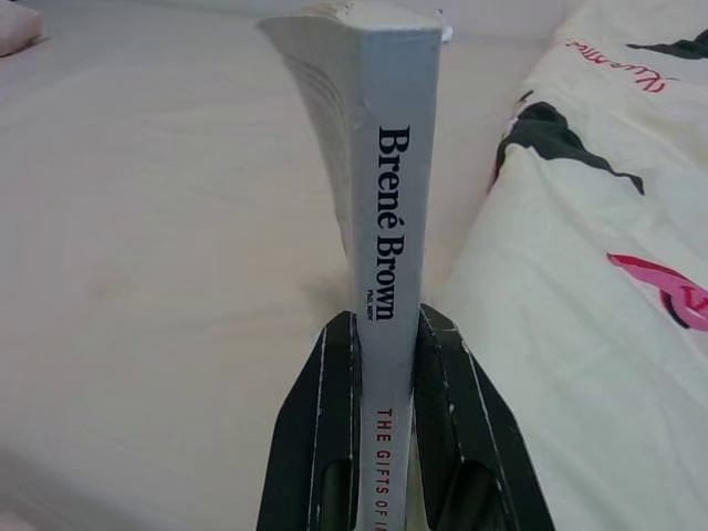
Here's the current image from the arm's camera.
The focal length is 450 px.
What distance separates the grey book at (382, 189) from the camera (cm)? around 7.3cm
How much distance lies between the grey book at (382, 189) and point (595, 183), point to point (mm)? around 300mm
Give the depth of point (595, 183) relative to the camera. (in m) around 0.320m
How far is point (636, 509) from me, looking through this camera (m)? around 0.157m
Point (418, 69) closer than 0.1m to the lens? yes
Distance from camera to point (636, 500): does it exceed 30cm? no
